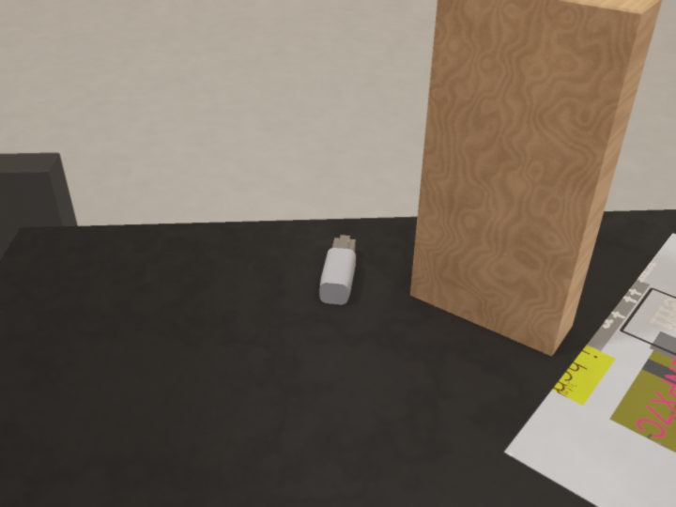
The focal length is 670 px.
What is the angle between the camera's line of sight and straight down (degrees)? 55
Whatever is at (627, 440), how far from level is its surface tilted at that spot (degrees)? 0
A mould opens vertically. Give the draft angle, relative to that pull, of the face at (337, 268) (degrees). 90
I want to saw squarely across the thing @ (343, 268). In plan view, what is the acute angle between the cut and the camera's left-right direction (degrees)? 7
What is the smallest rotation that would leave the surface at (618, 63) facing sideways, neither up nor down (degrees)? 0
